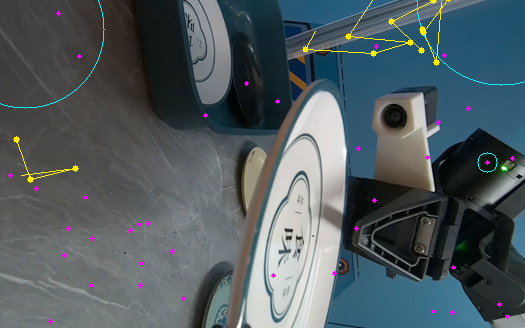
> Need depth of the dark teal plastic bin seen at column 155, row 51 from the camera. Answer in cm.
27.2
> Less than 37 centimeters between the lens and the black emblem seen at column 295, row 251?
Yes
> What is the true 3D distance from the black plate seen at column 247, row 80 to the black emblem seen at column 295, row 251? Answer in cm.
39.1
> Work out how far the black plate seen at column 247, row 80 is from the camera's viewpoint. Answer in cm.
49.5
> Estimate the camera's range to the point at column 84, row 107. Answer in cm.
22.3
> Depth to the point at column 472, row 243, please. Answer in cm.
29.2
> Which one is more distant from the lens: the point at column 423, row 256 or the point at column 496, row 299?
point at column 496, row 299
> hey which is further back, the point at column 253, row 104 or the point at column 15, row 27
point at column 253, row 104
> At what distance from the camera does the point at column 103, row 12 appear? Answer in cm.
25.3
